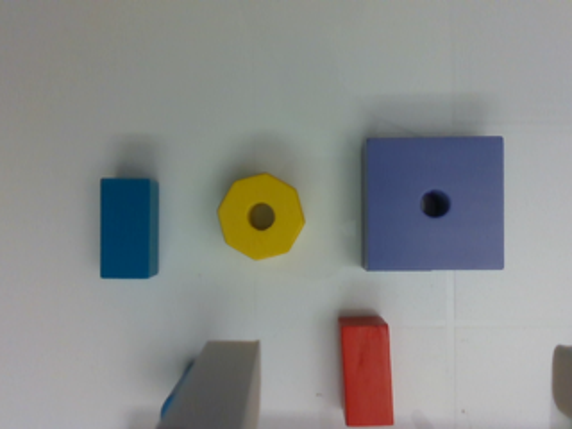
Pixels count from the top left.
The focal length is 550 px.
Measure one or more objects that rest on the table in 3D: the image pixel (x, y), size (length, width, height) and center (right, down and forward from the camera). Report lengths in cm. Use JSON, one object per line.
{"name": "blue object", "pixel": [431, 202], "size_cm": [8.1, 7.7, 3.0], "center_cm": [8.7, -0.6, 33.8]}
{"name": "yellow heptagonal block", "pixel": [261, 217], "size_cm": [4.8, 4.8, 3.0], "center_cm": [-1.4, 0.1, 33.9]}

